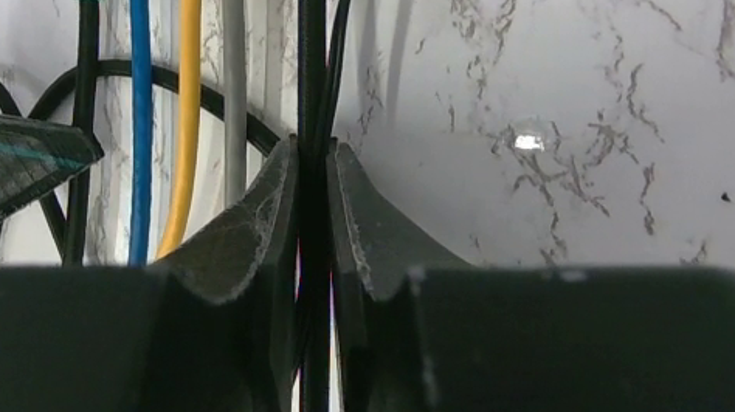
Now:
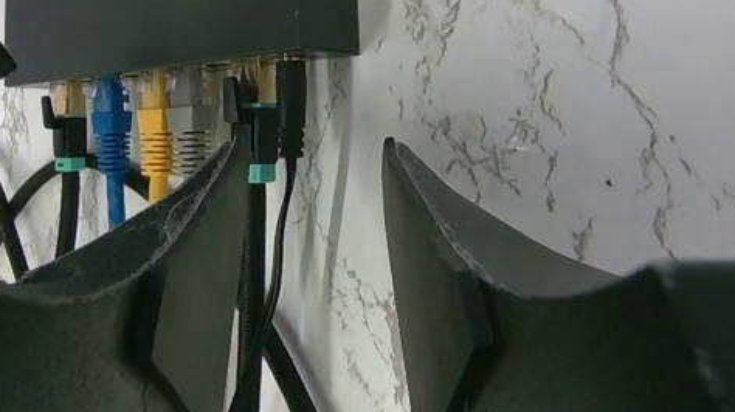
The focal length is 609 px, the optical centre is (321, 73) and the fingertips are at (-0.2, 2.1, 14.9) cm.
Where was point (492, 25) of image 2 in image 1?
[560, 14]
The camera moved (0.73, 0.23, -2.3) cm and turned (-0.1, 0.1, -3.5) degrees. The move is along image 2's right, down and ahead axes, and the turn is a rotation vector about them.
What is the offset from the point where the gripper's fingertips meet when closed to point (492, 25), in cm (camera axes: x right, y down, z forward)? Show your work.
Match in image 1: (560, 14)
Lens distortion: small
Without the rotation = (560, 14) rotated by (0.1, -0.1, 3.5) degrees = (562, 28)
Disparity in x = 562 - 492 = 70 px
Pixels from centre = 562 - 321 = 241 px
Depth = (focal length × move right - pixels from centre × move ahead) / disparity = (609 × 0.73 - 241 × (-2.3)) / 70 = (444.57 - (-554.3)) / 70 = 998.87 / 70 = 14.3 cm
Right of the camera = (x - centre x) × depth / focal length = (492 - 321) × 14.3 / 609 = 4.0 cm
Down from the camera = (y - centre y) × depth / focal length = (25 - 73) × 14.3 / 609 = -1.1 cm
Offset = (right, down, depth) - fingertips = (4.0, -1.1, 14.3) - (-0.2, 2.1, 14.9) = (4.2, -3.2, -0.6) cm
If I closed now, would that point be between the fingertips? no
